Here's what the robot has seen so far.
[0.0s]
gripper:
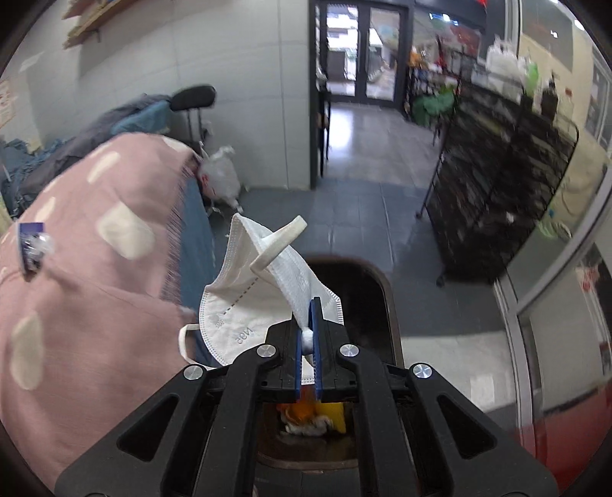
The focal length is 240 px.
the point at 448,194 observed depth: 93.5 centimetres
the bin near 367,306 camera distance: 37.5 centimetres
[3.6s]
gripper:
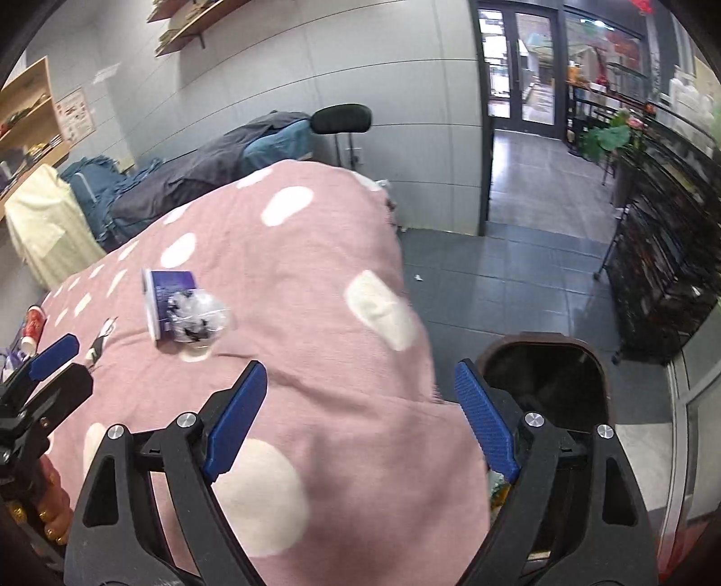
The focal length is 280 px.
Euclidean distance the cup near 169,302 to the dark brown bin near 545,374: 52.6 centimetres
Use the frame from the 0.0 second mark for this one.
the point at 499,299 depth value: 83.5 centimetres
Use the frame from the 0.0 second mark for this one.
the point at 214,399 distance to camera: 6.3 centimetres
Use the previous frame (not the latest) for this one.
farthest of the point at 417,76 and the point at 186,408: The point at 417,76
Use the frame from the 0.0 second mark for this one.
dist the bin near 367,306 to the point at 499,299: 96.1 centimetres
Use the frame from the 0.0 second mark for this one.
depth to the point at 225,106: 107.0 centimetres
